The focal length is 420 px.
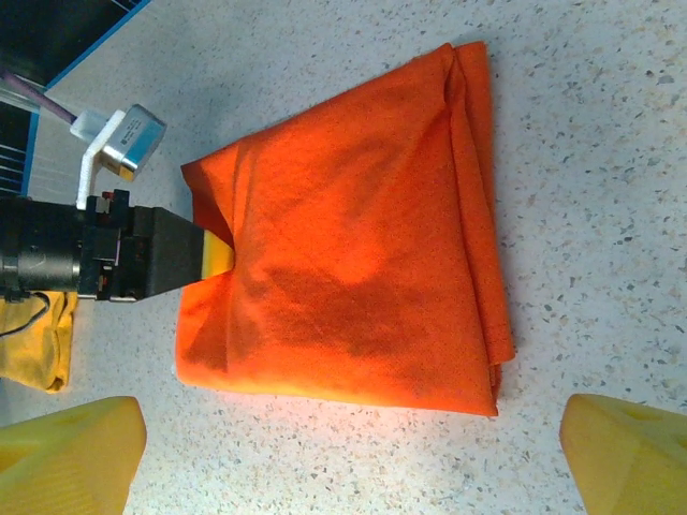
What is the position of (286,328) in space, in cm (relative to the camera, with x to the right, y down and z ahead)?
(-3.5, 4.0, 25.1)

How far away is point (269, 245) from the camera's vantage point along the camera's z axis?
265mm

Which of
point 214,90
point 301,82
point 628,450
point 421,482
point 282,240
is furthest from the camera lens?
point 214,90

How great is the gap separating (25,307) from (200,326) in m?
0.36

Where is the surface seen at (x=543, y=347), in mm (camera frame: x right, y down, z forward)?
(90, 39, 189)

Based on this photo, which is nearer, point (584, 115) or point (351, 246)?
point (584, 115)

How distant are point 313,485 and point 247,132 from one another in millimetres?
265

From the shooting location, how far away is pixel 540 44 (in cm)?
20.9

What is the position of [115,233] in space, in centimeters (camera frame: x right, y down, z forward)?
(-13.3, -1.6, 24.1)

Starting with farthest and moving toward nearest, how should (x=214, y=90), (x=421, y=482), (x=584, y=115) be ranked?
(x=214, y=90) → (x=421, y=482) → (x=584, y=115)

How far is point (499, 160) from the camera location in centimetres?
21.4

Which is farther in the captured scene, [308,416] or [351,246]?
[308,416]

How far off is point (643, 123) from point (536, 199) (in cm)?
5.2

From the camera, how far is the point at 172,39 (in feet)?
1.47

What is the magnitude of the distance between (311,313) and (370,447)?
82mm

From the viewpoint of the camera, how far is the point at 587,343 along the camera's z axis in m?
0.18

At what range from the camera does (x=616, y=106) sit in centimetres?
18.5

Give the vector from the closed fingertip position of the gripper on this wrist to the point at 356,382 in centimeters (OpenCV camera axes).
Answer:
(0.5, 2.9, 12.8)

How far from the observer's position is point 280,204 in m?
0.27

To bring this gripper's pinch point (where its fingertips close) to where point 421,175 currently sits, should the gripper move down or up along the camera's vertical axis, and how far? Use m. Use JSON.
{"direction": "up", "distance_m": 0.079}

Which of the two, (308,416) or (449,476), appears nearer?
(449,476)

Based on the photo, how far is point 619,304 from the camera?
17.4 cm

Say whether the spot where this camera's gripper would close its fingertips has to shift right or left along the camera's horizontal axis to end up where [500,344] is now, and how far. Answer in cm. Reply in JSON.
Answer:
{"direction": "right", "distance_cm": 7.0}

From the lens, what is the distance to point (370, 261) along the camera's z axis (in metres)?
0.23

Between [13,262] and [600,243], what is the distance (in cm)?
30.1

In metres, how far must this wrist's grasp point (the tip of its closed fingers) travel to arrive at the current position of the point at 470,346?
0.11

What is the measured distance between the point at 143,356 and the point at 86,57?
19.85 inches
